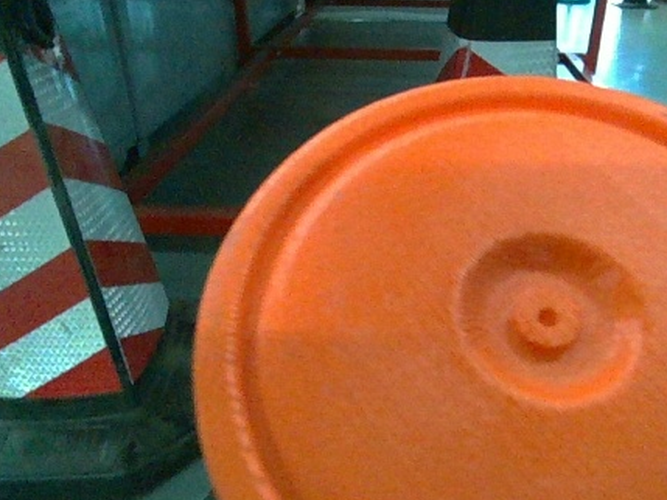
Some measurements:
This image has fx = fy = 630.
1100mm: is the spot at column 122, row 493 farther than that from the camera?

no

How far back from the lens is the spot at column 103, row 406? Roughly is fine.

Somewhere near 810mm.

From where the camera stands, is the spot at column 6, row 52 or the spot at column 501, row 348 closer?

The spot at column 501, row 348 is in front.

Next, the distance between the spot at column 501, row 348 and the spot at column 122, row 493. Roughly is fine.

Looks like 812mm.

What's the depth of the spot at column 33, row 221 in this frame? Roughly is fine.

712mm or so.

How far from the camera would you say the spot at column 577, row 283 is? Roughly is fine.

Maybe 70mm.

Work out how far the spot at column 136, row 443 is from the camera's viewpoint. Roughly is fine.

Somewhere near 792mm.

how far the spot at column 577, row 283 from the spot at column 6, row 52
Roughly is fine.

About 697mm apart.

